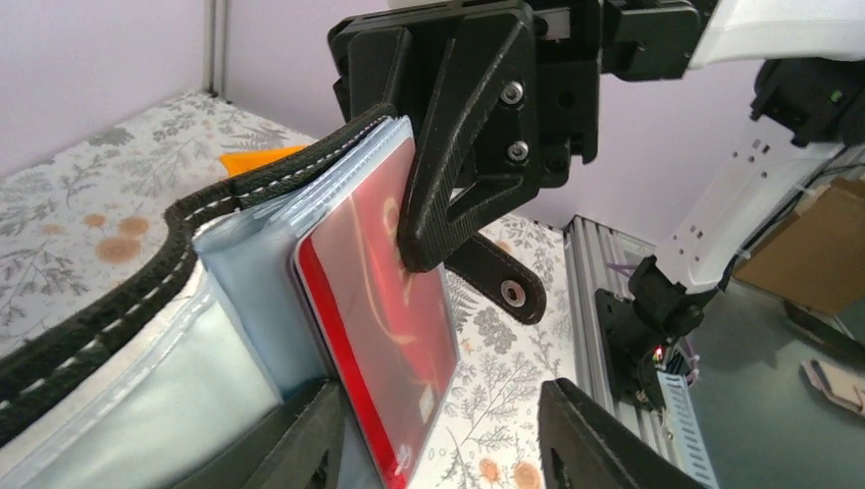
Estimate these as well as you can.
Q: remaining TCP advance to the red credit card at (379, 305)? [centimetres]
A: approximately 1.6 centimetres
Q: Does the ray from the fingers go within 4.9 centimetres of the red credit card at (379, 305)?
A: yes
